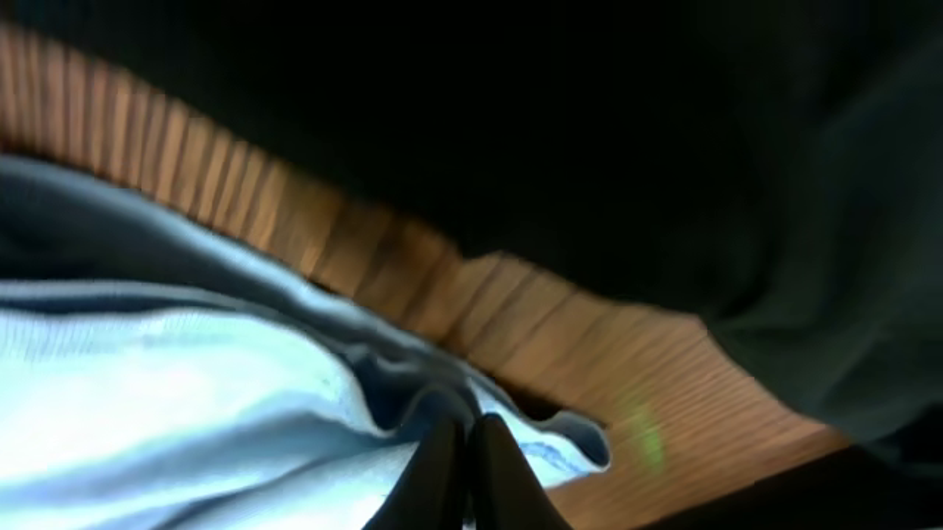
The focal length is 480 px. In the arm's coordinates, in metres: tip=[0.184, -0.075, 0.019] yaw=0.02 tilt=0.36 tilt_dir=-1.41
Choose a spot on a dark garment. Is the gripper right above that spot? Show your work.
Dark garment: pixel (489, 97)
Where the gripper would land: (461, 324)
Error right in the picture ≈ 0.004 m
Error up in the picture ≈ 0.059 m
Picture right, in the arm's axes = (cos(yaw), sin(yaw)) = (cos(0.02), sin(0.02)) = (1.000, 0.020)
Picture up, in the arm's axes = (-sin(yaw), cos(yaw)) = (-0.020, 1.000)
Move = error right × picture right + error up × picture up = 0.004 × (1.000, 0.020) + 0.059 × (-0.020, 1.000) = (0.003, 0.059) m
Goal = tip + move = (0.184, -0.075) + (0.003, 0.059) = (0.187, -0.016) m
Length of the move = √(0.003² + 0.059²) = 0.059 m
Lined up (within 0.02 m)? 0.059 ≥ 0.02, so no
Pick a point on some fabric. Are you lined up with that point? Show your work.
Fabric: pixel (211, 410)
Where the gripper would land: (461, 324)
Error right in the picture ≈ -0.062 m
Error up in the picture ≈ -0.017 m
Picture right, in the arm's axes = (cos(yaw), sin(yaw)) = (cos(0.02), sin(0.02)) = (1.000, 0.020)
Picture up, in the arm's axes = (-sin(yaw), cos(yaw)) = (-0.020, 1.000)
Move = error right × picture right + error up × picture up = -0.062 × (1.000, 0.020) + (-0.017) × (-0.020, 1.000) = (-0.062, -0.018) m
Goal = tip + move = (0.184, -0.075) + (-0.062, -0.018) = (0.122, -0.093) m
Length of the move = √((-0.062)² + (-0.018)²) = 0.065 m
Lined up (within 0.02 m)? 0.065 ≥ 0.02, so no
